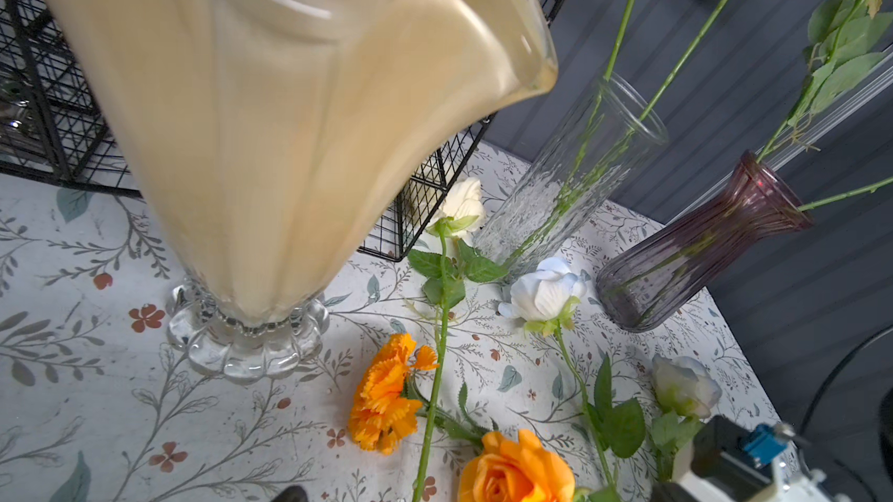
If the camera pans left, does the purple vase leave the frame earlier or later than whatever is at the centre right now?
earlier

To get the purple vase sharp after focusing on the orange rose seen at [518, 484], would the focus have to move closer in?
no

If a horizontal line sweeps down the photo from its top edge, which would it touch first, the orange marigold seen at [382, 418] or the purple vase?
the purple vase

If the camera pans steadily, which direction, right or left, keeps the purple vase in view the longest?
right

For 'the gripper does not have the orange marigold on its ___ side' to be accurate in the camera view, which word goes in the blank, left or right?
right

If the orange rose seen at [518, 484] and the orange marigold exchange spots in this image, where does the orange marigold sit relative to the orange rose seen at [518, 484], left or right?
right

